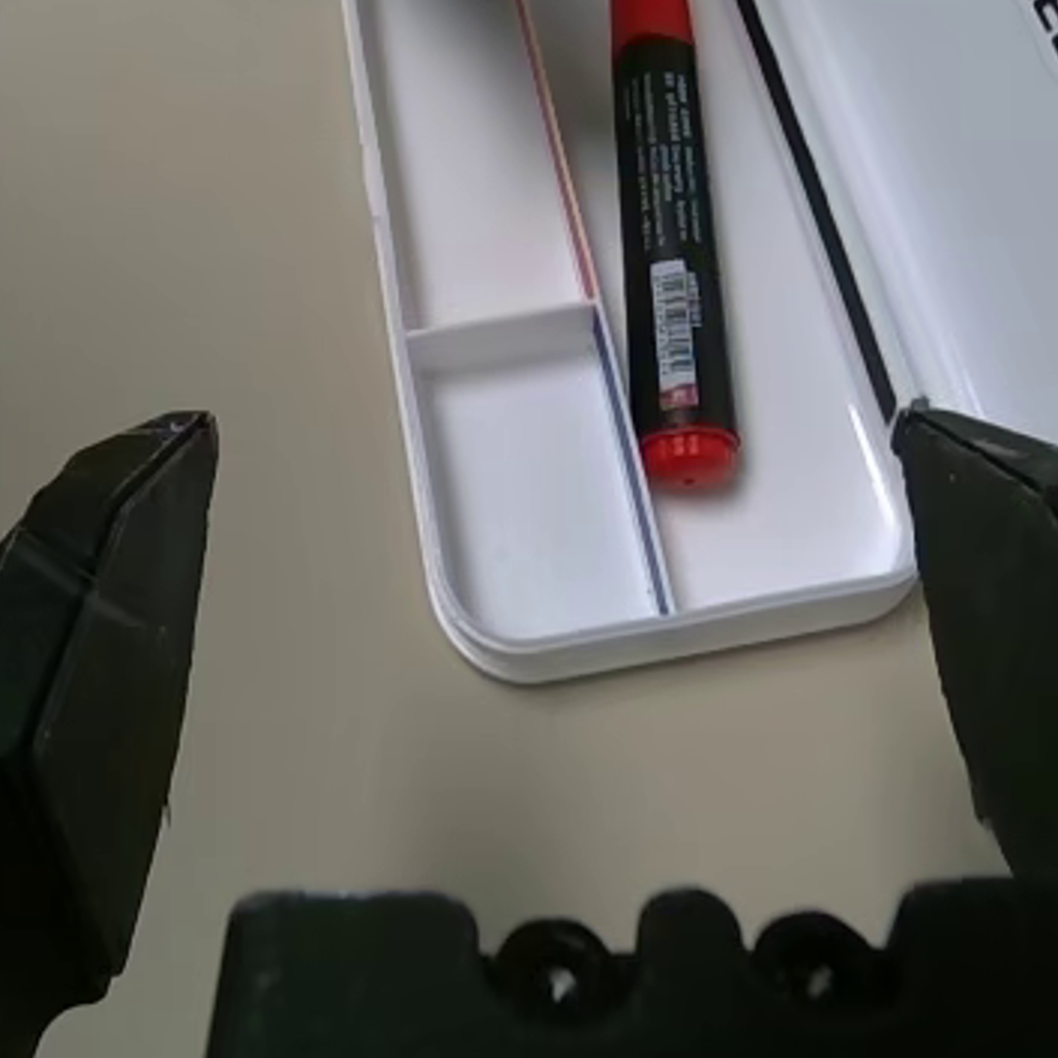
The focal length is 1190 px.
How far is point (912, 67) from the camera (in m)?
0.219
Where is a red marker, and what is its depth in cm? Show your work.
Pixel: (663, 241)
Edge pixels: (621, 223), (710, 212)
Apparent size = √((710 − 621)² + (223 − 212)²) = 90 px
Actual size ≈ 1.7 cm
Depth = focal length × actual size / apparent size = 1190 × 1.7 / 90 = 22.5 cm
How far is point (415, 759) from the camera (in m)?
0.194
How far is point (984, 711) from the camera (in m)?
0.101
